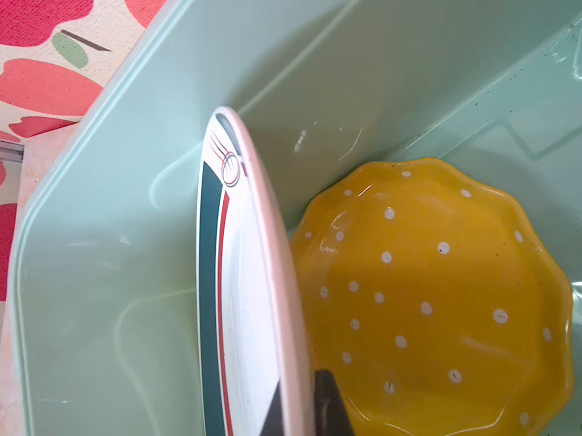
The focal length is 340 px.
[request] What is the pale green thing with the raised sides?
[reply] It's a plastic bin or tub.
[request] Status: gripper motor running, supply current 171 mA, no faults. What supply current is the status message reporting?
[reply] 171 mA
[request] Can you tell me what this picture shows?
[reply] It shows a plate standing on its edge and a yellow dish with white dots inside a pale green plastic container.
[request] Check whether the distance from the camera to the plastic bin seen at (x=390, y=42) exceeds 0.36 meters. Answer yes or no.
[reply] No.
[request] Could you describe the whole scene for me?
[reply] A pale green tub holds a wavy-edged yellow dish with white dots and a mostly white plate with dark teal and red on it, tipped up on its edge. The dark tips of a gripper reach in from the bottom of the view. Outside the tub, a surface with a red, pink and green pattern is visible in the corner.
